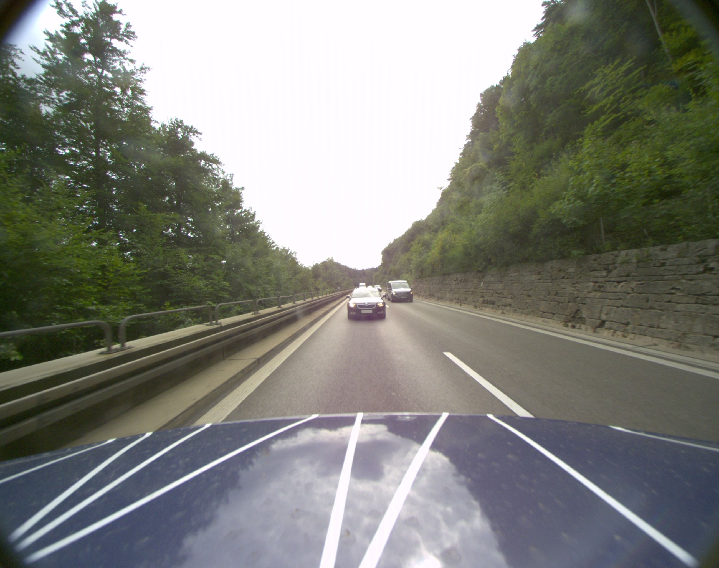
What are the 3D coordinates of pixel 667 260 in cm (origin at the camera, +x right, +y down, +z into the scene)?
(701, -59, 578)

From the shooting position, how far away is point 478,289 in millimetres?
14712

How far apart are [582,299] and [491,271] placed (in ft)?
19.4

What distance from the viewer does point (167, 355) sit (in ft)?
12.0

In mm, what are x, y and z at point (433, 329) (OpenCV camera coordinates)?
(2594, 1535, 9002)

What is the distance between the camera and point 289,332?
8.70 m

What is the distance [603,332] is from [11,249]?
13.9 meters

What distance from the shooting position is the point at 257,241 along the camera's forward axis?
32154mm

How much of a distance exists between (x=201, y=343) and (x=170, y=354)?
69 centimetres

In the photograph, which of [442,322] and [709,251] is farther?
[442,322]

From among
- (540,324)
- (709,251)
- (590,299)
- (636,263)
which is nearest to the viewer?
(709,251)

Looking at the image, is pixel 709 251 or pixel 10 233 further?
pixel 10 233

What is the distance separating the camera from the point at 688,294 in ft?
17.2

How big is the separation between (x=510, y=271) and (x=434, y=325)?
5015 millimetres

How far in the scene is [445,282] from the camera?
68.3 feet

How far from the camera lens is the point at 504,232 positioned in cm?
1168

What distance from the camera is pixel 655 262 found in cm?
597

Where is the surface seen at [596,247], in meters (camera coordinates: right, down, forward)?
(7.59, -1.28, 8.14)

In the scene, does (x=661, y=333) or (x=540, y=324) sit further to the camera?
(x=540, y=324)

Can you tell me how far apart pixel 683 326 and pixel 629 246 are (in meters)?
4.43

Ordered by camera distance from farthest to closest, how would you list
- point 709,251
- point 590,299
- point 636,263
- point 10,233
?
1. point 590,299
2. point 636,263
3. point 10,233
4. point 709,251

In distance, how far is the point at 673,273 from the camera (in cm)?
561

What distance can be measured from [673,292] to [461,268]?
38.7 feet
